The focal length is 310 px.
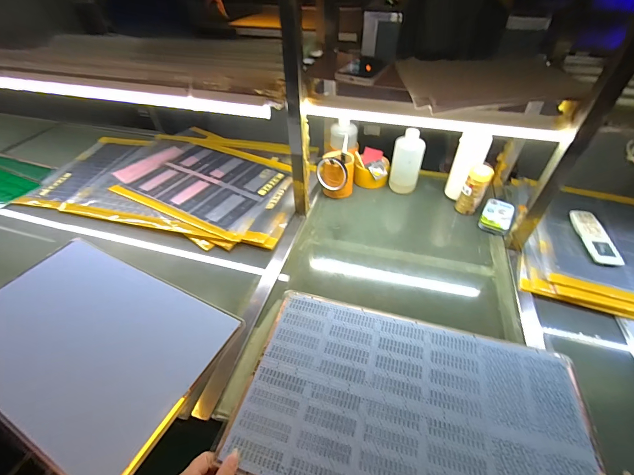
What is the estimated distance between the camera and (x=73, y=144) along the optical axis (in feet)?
4.035

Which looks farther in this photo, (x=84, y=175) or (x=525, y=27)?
(x=525, y=27)

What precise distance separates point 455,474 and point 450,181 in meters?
0.641

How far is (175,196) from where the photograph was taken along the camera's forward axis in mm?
825

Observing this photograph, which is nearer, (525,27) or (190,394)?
(190,394)

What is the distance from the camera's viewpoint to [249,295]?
617mm

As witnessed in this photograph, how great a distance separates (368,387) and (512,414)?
21.3cm

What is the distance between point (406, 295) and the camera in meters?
0.633

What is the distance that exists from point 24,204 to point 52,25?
4.933 feet

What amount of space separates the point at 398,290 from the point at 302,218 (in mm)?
298

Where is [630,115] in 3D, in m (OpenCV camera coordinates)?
(0.578, -0.226, 0.566)

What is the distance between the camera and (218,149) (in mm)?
1006

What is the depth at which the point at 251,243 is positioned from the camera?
70.8cm

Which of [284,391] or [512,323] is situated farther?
[512,323]

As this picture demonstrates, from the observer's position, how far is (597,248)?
68.5 centimetres

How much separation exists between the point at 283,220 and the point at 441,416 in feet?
1.674

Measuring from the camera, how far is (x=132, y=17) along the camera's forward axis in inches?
60.32

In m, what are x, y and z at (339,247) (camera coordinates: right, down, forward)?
(0.054, 0.024, 0.721)

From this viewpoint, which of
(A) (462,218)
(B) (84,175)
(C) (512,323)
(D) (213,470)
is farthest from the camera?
(B) (84,175)

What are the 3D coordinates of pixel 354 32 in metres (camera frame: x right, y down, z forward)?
(0.165, -0.902, 1.346)

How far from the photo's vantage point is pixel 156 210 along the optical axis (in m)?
0.782

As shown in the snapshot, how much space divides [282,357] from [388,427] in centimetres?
19.3

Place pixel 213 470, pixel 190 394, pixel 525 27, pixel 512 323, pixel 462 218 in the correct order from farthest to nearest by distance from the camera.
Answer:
pixel 525 27, pixel 462 218, pixel 512 323, pixel 190 394, pixel 213 470
